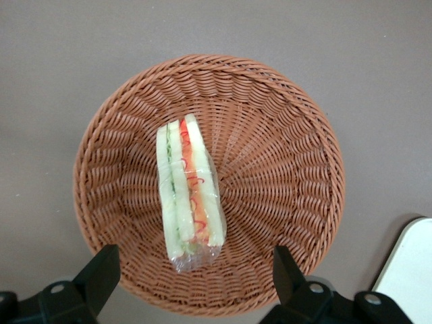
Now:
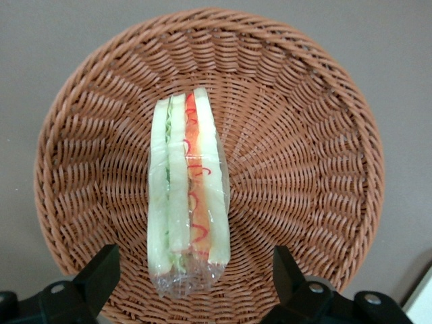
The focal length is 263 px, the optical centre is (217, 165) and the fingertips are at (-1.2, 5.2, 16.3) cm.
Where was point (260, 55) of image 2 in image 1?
[232, 82]
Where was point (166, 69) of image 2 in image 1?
[161, 102]
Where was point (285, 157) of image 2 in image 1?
[266, 158]
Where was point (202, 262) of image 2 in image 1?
[204, 246]
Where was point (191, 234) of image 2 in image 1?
[194, 228]
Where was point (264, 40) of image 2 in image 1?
[232, 72]
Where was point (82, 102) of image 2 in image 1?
[102, 139]
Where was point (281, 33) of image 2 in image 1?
[246, 65]
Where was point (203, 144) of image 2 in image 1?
[196, 160]
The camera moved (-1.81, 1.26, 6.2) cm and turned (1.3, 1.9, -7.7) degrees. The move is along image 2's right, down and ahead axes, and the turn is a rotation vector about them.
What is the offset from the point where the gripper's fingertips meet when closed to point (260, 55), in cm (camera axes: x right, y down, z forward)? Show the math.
In image 1: (232, 82)
Lens distortion: small
With the camera's turn undone = (232, 82) rotated by (-1.3, -1.9, 7.7) degrees = (234, 91)
Disparity in y = 91 - 55 = 36 px
Pixels from centre = 91 - 165 = -74 px
Depth = (focal length * move down - pixels from centre * move ahead) / disparity = (263 * 1.26 - (-74) * 6.2) / 36 = (331.38 - (-458.8)) / 36 = 790.18 / 36 = 21.9 cm
Right of the camera = (x - centre x) * depth / focal length = (260 - 217) * 21.9 / 263 = 3.6 cm
Down from the camera = (y - centre y) * depth / focal length = (55 - 165) * 21.9 / 263 = -9.2 cm
From the fingertips = (right, down, depth) - fingertips = (3.6, -9.2, 21.9) - (-1.2, 5.2, 16.3) = (4.8, -14.4, 5.6) cm
Between the fingers? no
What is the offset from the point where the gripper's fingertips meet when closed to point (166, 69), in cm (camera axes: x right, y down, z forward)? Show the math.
In image 1: (161, 102)
Lens distortion: small
With the camera's turn undone = (161, 102) rotated by (-1.3, -1.9, 7.7) degrees = (161, 100)
Disparity in y = 100 - 69 = 31 px
Pixels from centre = 100 - 165 = -65 px
Depth = (focal length * move down - pixels from centre * move ahead) / disparity = (263 * 1.26 - (-65) * 6.2) / 31 = (331.38 - (-403)) / 31 = 734.38 / 31 = 23.7 cm
Right of the camera = (x - centre x) * depth / focal length = (166 - 217) * 23.7 / 263 = -4.6 cm
Down from the camera = (y - centre y) * depth / focal length = (69 - 165) * 23.7 / 263 = -8.7 cm
From the fingertips = (right, down, depth) - fingertips = (-4.6, -8.7, 23.7) - (-1.2, 5.2, 16.3) = (-3.4, -13.9, 7.4) cm
Between the fingers? no
